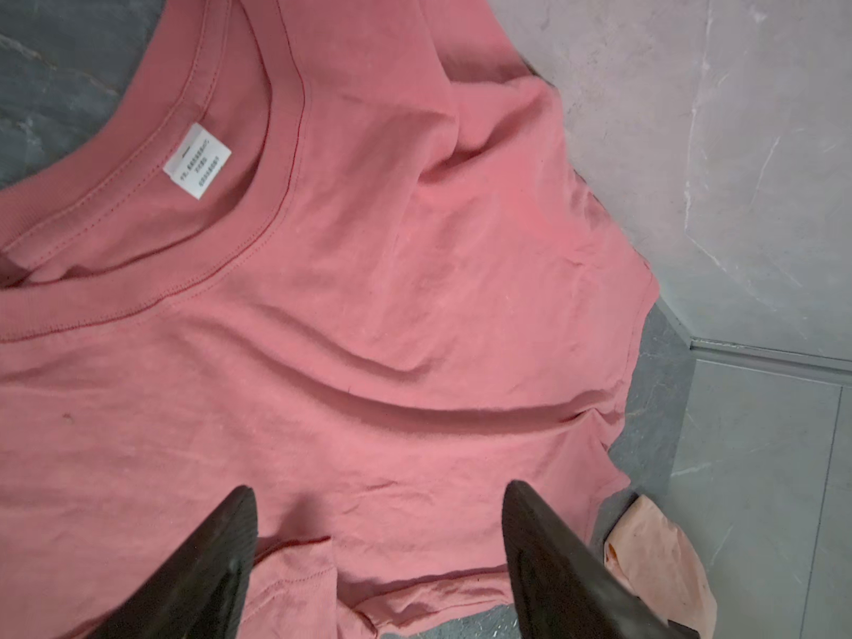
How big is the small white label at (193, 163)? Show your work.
Real size: about 2.7 cm
Edge pixels: (179, 185), (213, 136)
Apparent size = sqrt((213 - 179)^2 + (185 - 136)^2) = 60 px
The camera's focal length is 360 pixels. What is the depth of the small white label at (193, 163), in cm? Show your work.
Depth = focal length * real size / apparent size = 360 * 2.7 / 60 = 16.2 cm
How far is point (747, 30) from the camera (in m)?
0.222
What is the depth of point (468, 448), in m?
0.307
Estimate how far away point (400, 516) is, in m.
0.268
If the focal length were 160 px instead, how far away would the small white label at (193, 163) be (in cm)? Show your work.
Depth = focal length * real size / apparent size = 160 * 2.7 / 60 = 7.2 cm
